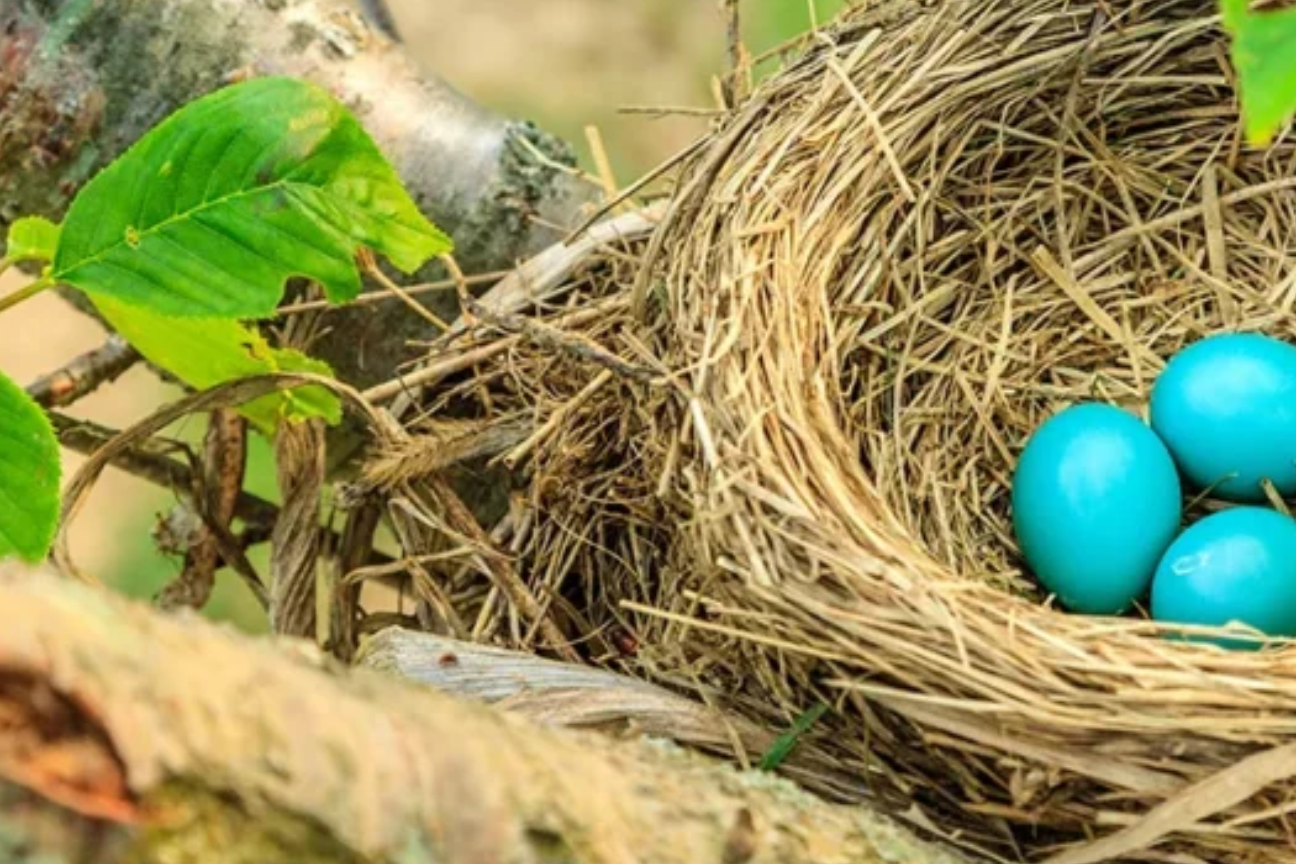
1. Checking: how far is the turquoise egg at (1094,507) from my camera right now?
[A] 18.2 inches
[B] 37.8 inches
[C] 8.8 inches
A
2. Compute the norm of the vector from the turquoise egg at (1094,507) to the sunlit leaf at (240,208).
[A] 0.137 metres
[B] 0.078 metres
A
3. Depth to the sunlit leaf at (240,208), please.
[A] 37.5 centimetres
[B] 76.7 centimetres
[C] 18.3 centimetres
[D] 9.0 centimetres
A
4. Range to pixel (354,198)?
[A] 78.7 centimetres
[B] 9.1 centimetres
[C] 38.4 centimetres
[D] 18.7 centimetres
C
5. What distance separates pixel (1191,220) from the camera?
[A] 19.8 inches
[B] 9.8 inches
A
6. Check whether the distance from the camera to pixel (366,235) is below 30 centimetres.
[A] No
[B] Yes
A
